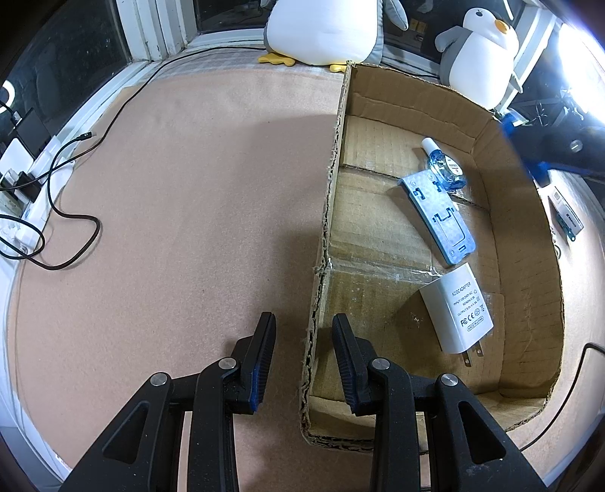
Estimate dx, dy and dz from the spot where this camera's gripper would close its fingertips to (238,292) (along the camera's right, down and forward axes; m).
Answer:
(-0.040, -0.014, 0.007)

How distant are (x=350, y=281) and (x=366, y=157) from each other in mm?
107

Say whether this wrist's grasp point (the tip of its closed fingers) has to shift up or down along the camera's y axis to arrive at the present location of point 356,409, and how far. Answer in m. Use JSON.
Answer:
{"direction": "down", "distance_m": 0.017}

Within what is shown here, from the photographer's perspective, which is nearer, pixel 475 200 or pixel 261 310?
pixel 261 310

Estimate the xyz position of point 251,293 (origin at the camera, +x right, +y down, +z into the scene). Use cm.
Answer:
(-3.2, 2.2, 13.8)

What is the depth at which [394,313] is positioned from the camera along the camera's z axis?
5.18 inches

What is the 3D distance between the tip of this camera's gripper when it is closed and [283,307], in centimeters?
1.4

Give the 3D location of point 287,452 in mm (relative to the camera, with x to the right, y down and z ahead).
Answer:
(-10, 117, 104)

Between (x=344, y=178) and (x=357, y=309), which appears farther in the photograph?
(x=344, y=178)

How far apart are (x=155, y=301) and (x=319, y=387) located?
0.117m

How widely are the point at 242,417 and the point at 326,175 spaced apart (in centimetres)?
17.8

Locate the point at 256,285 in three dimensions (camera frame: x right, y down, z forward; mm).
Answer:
(-29, 17, 140)

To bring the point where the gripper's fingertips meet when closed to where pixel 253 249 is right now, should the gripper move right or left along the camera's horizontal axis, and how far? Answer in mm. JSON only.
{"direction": "left", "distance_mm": 32}

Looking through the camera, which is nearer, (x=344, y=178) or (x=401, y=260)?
(x=401, y=260)

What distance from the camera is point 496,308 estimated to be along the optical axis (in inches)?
5.22

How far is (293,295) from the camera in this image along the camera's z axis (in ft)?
0.456

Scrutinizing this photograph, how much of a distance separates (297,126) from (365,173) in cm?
8.2

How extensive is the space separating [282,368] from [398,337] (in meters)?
0.071

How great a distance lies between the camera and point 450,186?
159mm

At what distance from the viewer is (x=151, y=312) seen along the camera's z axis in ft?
0.420

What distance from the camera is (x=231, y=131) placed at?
0.188 meters

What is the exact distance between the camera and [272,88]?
0.219 meters

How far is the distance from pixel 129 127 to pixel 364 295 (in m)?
0.320

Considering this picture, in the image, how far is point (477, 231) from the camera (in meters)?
0.160

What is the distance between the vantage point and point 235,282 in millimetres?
140

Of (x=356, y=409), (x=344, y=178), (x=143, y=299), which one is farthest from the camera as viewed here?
(x=344, y=178)

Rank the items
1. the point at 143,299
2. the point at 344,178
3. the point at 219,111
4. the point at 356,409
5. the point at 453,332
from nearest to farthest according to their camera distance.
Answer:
the point at 356,409
the point at 453,332
the point at 143,299
the point at 344,178
the point at 219,111
